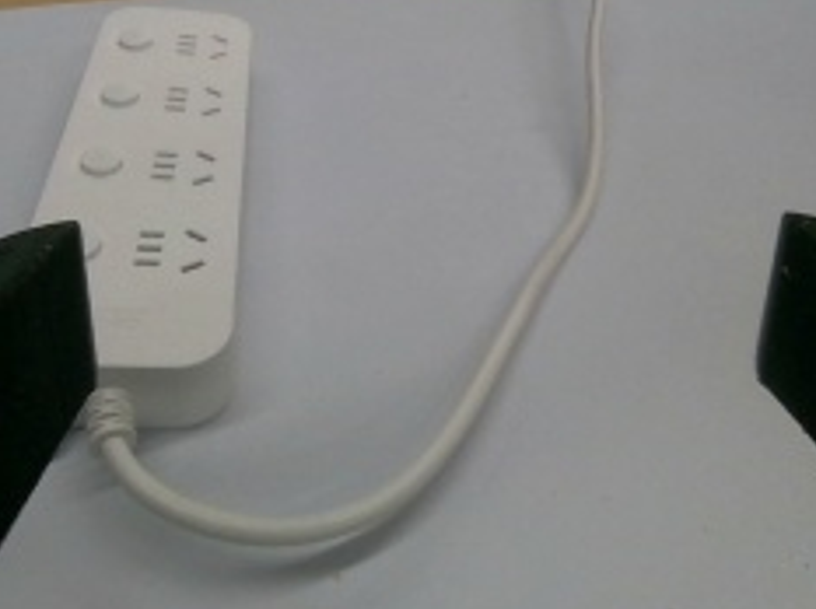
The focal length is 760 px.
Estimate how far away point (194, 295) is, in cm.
23.5
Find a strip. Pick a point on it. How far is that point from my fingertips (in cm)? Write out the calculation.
Where the fingertips would meet: at (412, 257), depth: about 11.4 cm
Strip: at (155, 180), depth: about 27.1 cm
Forward = object depth - fingertip depth = 27.1 - 11.4 = 15.7 cm
Right of the fingertips: about -7.8 cm
Down from the fingertips: about -1.7 cm
Distance = sqrt(forward^2 + right^2 + down^2) = sqrt(15.7^2 + (-7.8)^2 + (-1.7)^2) = 17.6 cm
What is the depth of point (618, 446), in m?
0.251
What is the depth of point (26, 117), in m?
0.335
